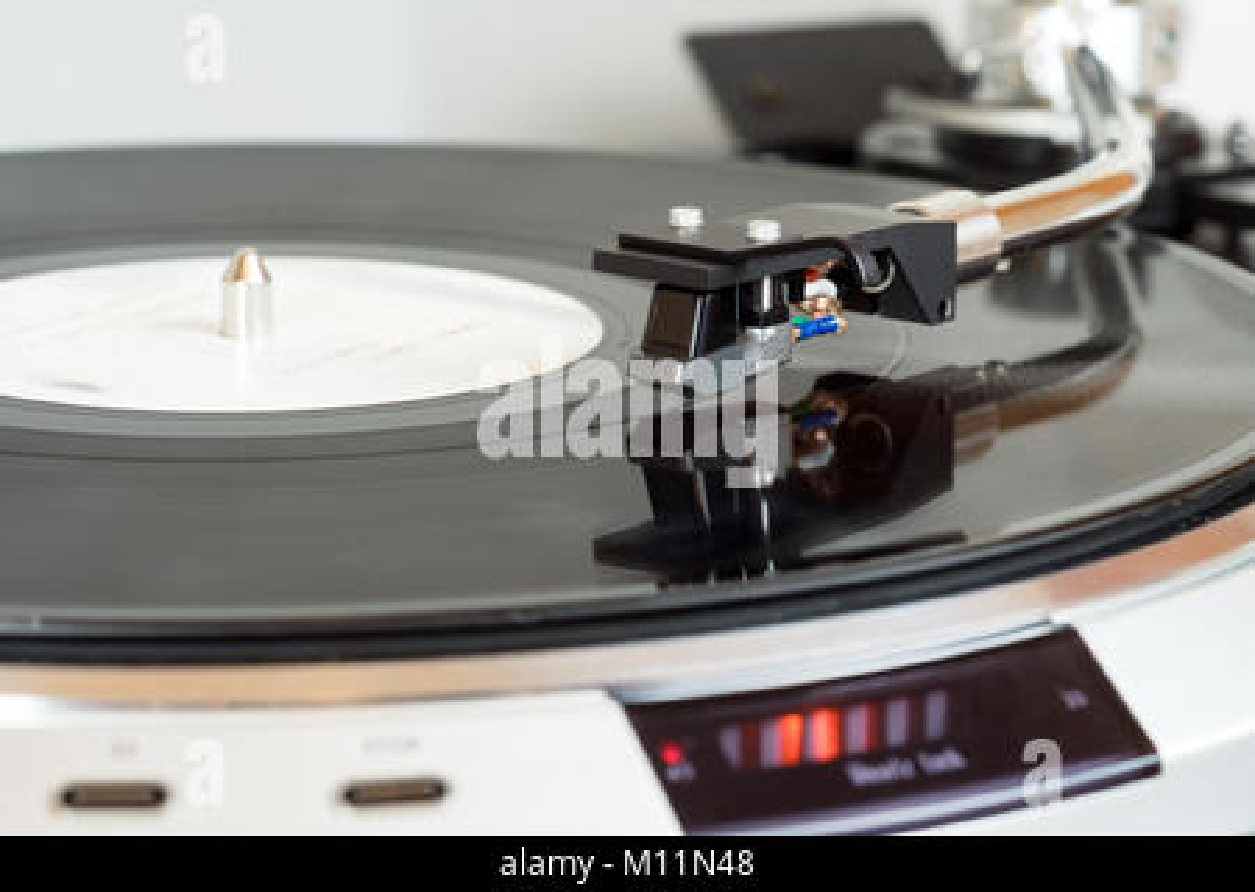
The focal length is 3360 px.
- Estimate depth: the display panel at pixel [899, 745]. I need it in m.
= 0.386
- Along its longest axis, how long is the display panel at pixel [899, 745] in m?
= 0.055
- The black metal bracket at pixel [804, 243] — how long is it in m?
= 0.049
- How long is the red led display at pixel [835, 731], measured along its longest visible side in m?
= 0.033
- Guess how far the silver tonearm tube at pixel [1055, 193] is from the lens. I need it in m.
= 0.520
